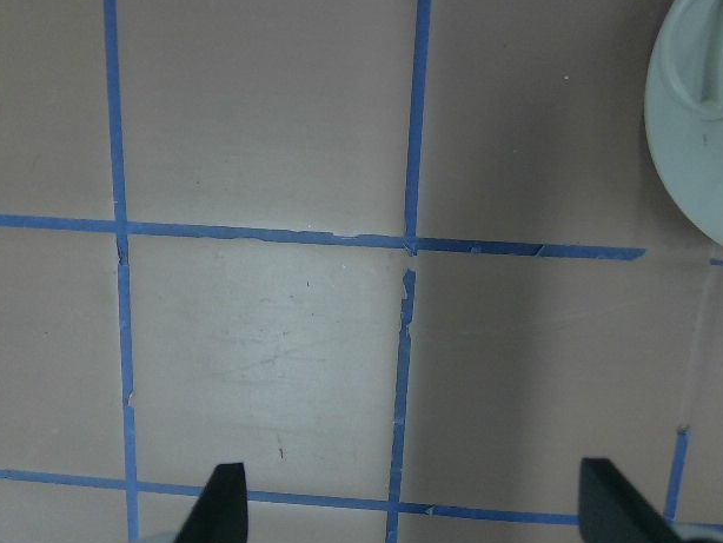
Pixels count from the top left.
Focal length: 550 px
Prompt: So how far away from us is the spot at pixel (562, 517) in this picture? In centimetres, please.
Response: 49.3 centimetres

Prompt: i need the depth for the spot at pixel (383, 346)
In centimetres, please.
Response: 46.6 centimetres

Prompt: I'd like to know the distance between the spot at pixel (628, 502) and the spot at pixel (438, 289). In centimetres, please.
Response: 32.9 centimetres

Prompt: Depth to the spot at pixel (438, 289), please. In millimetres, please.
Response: 451 millimetres

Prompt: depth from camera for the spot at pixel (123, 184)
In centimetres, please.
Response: 44.9 centimetres

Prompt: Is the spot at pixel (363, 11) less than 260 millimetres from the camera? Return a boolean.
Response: False

